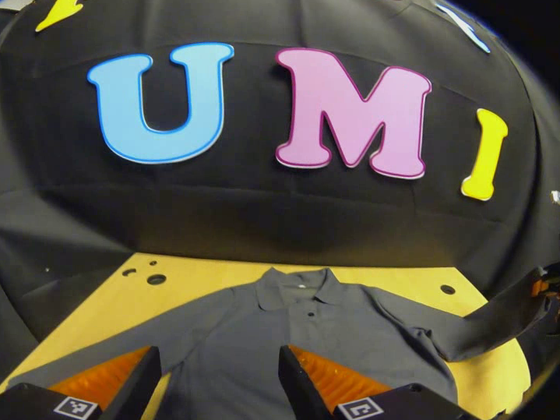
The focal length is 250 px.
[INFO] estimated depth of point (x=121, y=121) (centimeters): 45.3
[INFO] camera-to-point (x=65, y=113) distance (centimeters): 41.5
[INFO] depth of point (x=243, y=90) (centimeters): 45.8
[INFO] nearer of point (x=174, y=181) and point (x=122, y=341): point (x=122, y=341)
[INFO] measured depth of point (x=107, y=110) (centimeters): 43.4
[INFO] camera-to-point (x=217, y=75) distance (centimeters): 43.6
